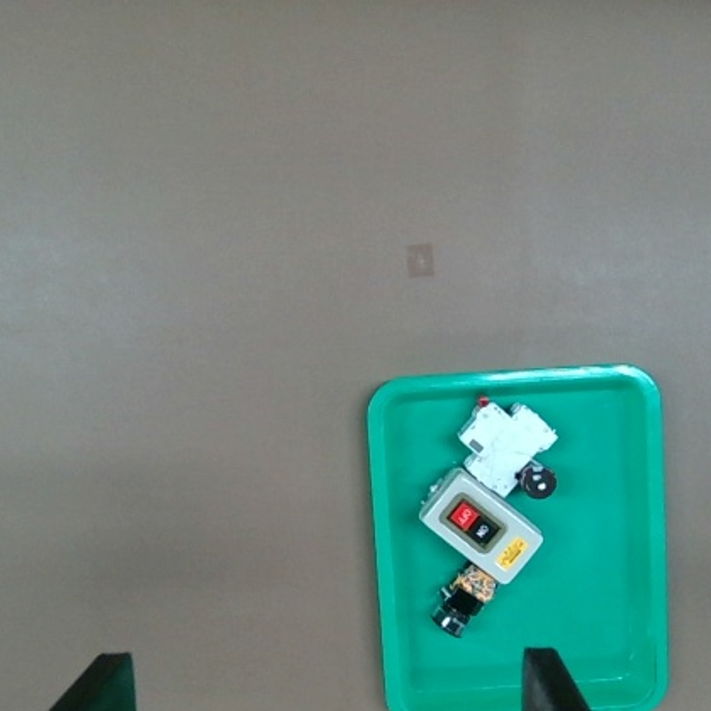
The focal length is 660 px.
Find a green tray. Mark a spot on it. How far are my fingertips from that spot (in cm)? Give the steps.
Where the fingertips would meet: pixel (332, 663), depth ≈ 16.4 cm
Green tray: pixel (589, 598), depth ≈ 62.6 cm
Forward = object depth - fingertip depth = 62.6 - 16.4 = 46.2 cm
Right of the fingertips ≈ 21.7 cm
Down from the fingertips ≈ 11.3 cm
Straight-line distance = √(forward² + right² + down²) = √(46.2² + 21.7² + 11.3²) = 52.3 cm
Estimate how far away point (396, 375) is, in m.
0.609
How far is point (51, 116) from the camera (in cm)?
58.8
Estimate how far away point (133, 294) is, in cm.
60.2
